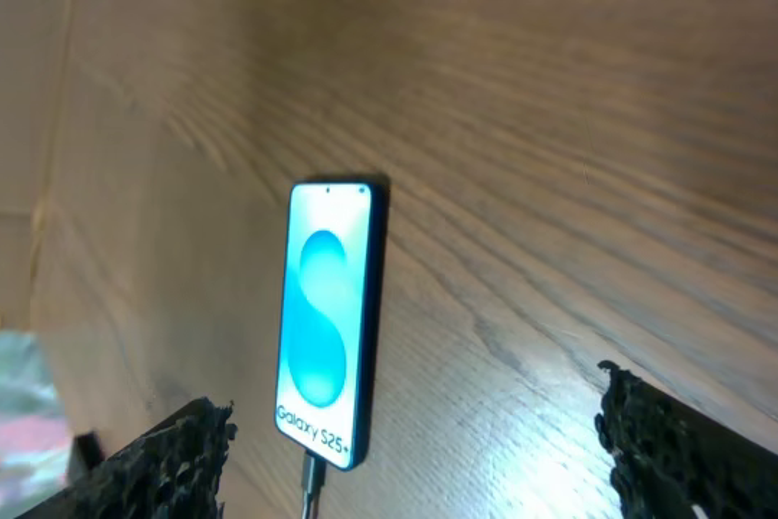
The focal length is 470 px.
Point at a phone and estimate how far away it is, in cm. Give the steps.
Position in the image: (339, 206)
Edge pixels: (318, 454), (340, 180)
Size in pixels = √((340 − 318)² + (454 − 180)²) = 275 px
Actual size ≈ 15.7 cm
Depth = focal length × actual size ÷ size in pixels = 470 × 15.7 ÷ 275 = 26.8 cm
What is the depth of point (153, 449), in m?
0.069
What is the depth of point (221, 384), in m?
0.359
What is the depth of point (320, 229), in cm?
27.1
